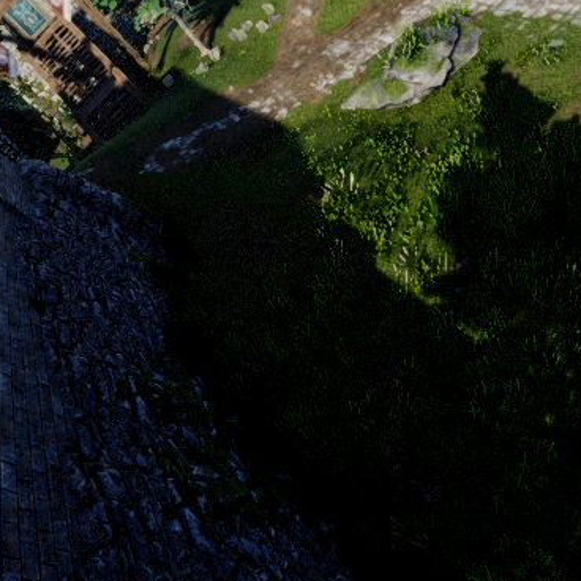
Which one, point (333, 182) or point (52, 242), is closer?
point (52, 242)

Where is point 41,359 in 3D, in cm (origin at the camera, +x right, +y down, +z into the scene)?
(-360, 101, 725)

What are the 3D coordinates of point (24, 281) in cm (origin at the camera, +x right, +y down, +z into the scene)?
(-463, -13, 878)

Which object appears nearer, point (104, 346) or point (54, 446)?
point (54, 446)

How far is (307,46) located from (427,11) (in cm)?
518

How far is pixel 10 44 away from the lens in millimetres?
32096

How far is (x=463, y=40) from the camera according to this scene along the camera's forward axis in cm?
1536

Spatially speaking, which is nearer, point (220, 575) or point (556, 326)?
point (220, 575)

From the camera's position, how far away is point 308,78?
19.6m

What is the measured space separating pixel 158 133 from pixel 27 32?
60.3 ft

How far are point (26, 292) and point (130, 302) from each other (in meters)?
2.59

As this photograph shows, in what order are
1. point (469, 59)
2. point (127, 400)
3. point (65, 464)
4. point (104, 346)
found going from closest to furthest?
point (65, 464)
point (127, 400)
point (104, 346)
point (469, 59)

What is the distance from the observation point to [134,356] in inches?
361

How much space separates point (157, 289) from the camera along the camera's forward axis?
1257 centimetres

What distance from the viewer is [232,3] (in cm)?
2805

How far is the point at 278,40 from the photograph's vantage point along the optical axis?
2258cm

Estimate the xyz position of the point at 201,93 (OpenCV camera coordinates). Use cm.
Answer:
(-391, -852, 2243)

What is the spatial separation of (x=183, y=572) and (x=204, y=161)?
1515 cm

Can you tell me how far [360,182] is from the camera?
13462mm

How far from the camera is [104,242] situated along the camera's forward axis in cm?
1295

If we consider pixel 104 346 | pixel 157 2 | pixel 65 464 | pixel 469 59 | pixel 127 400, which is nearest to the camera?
pixel 65 464

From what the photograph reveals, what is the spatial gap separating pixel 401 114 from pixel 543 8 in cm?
463

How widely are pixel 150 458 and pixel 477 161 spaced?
9747 mm
